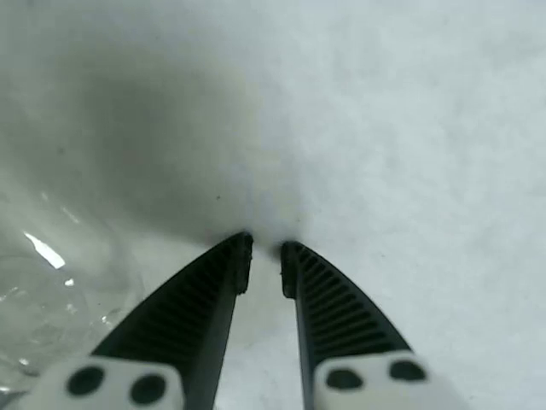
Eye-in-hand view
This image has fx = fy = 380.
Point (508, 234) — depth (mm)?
Around 129 mm
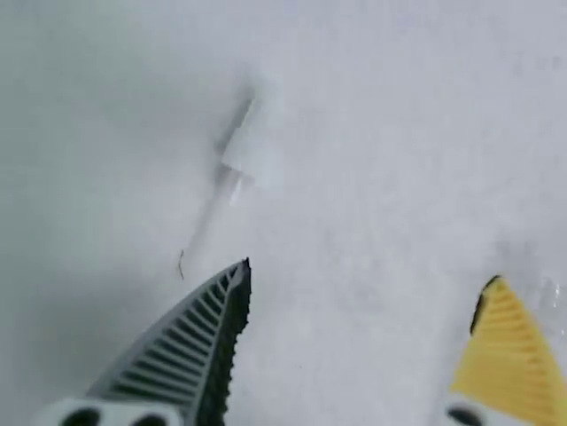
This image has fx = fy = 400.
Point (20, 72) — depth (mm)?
Around 207 mm
